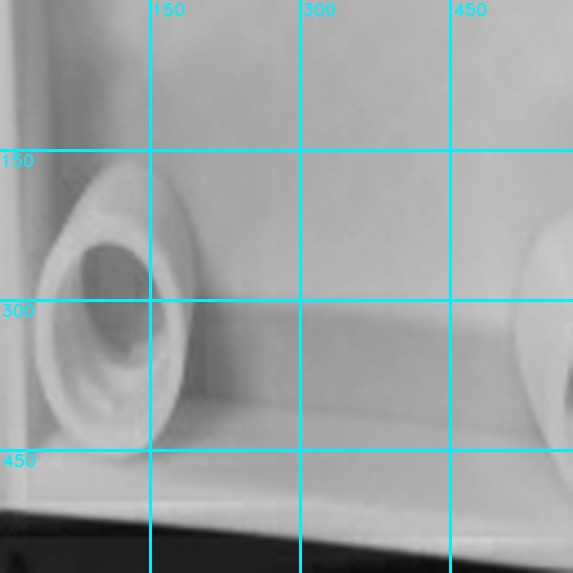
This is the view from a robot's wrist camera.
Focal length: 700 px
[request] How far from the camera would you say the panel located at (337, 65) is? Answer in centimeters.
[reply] 17.1 cm.
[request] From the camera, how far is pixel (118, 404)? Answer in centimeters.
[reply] 16.2 cm.
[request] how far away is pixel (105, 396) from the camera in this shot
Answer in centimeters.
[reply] 16.3 cm.
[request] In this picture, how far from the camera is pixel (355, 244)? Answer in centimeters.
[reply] 18.0 cm.
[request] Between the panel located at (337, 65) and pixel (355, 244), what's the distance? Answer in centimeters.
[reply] 2.6 cm.
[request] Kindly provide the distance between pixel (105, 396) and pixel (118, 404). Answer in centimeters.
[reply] 0.4 cm.
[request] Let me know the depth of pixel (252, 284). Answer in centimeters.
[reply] 18.1 cm.
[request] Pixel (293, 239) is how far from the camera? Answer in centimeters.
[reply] 17.9 cm.
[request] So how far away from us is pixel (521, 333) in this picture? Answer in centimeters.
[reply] 18.0 cm.
